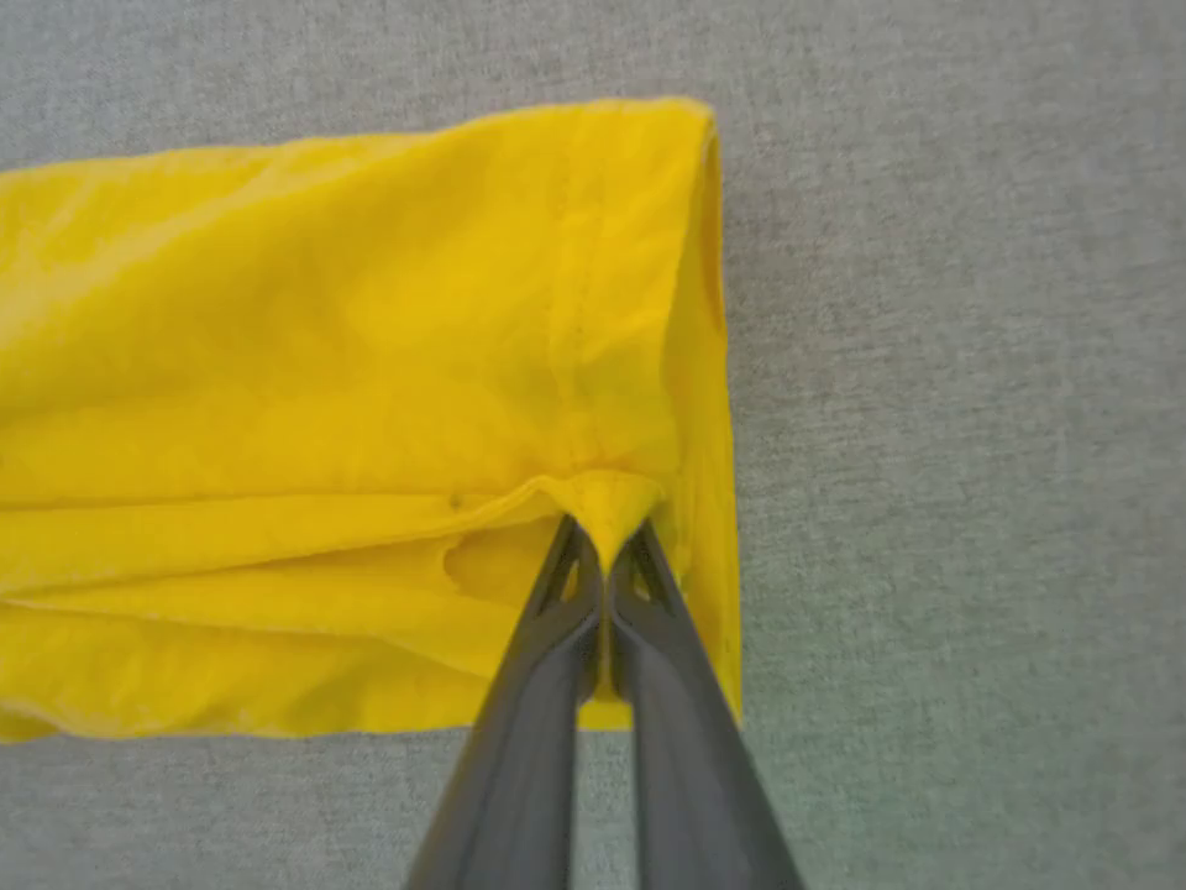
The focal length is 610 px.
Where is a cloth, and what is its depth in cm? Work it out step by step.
Location: (243, 418)
Edge pixels: (255, 148), (286, 736)
Size in pixels = √((286 − 255)² + (736 − 148)²) = 589 px
Actual size ≈ 9.8 cm
Depth = focal length × actual size / size in pixels = 610 × 9.8 / 589 = 10.1 cm
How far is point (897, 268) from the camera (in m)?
0.10
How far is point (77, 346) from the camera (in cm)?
9.5
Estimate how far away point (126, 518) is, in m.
0.10
